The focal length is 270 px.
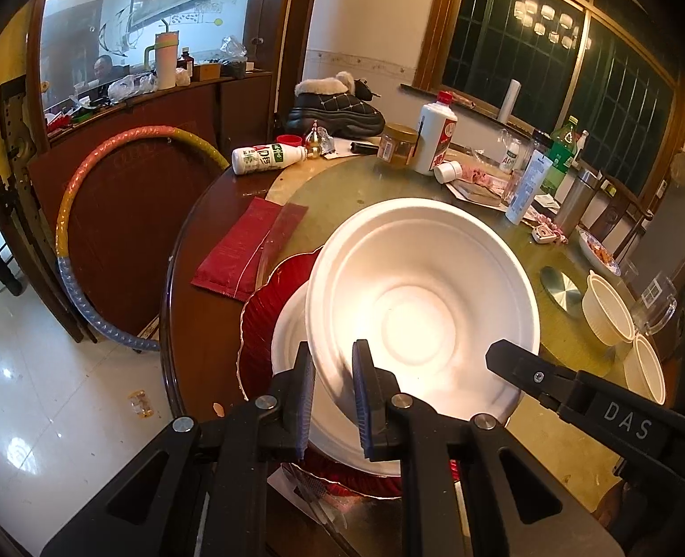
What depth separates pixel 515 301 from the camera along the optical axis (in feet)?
0.471

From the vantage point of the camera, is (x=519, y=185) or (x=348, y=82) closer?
(x=519, y=185)

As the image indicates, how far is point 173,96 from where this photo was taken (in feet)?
2.504

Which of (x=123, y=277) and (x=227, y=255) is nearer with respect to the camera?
(x=227, y=255)

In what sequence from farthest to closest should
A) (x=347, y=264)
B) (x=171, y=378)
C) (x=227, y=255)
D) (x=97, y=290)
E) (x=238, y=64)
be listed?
1. (x=238, y=64)
2. (x=97, y=290)
3. (x=227, y=255)
4. (x=171, y=378)
5. (x=347, y=264)

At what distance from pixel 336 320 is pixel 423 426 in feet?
0.249

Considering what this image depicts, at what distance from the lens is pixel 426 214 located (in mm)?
153

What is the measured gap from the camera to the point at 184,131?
84.8cm

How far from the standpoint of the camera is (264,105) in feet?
4.245

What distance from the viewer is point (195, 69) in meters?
0.822

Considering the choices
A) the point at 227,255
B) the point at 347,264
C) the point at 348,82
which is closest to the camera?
the point at 347,264

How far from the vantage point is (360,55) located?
4.451 feet

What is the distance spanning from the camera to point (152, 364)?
0.873 meters

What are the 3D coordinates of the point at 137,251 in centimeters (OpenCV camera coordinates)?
(-81.8, -10.8, 87.5)

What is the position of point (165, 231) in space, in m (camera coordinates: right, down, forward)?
(-0.748, -0.200, 0.979)

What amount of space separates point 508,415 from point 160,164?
3.916ft

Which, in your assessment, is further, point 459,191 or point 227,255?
point 459,191

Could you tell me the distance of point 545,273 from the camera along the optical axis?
389 millimetres

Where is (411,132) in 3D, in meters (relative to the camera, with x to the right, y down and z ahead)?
(0.138, -0.287, 0.477)

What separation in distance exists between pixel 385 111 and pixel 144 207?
4.983ft

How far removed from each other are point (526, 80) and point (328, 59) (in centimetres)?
134.9

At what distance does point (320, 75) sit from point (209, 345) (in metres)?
1.978

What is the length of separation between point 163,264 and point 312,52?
1.682 metres
